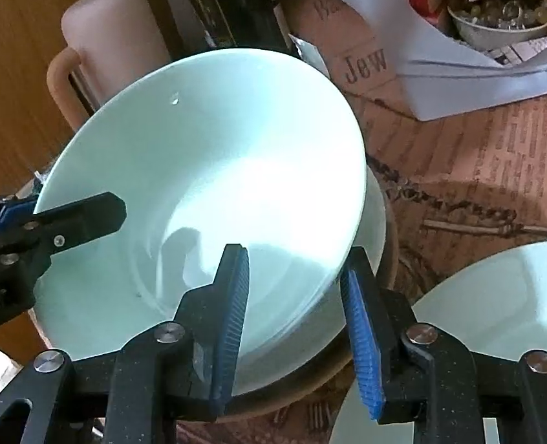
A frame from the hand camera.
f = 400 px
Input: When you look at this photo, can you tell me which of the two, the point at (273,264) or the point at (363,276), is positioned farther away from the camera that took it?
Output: The point at (273,264)
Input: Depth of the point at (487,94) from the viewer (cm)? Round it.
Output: 27 cm
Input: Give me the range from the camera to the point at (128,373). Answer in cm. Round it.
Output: 7 cm
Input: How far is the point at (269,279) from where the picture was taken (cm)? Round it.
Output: 15 cm
